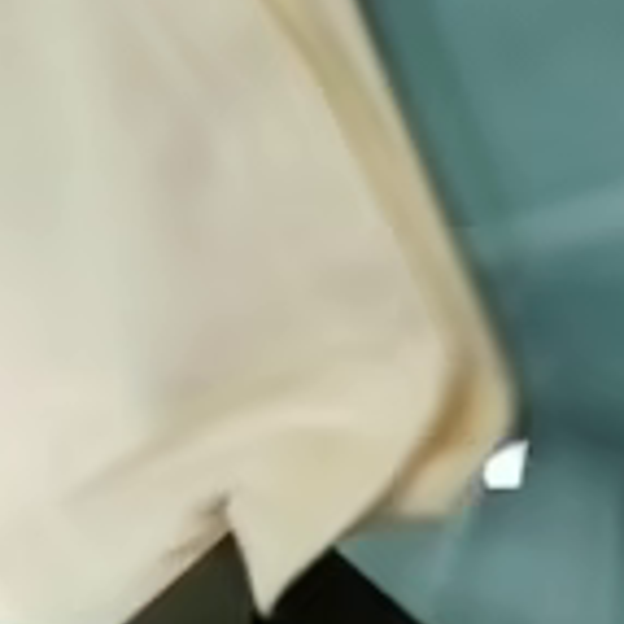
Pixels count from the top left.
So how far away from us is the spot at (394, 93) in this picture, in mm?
125 millimeters
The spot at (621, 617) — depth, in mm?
156 millimeters
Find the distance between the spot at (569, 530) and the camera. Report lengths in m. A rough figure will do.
0.15 meters
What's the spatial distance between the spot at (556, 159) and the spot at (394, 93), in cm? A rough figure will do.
2 centimeters
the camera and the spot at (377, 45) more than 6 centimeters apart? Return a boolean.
True
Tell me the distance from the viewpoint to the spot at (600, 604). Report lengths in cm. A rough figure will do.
16 centimeters
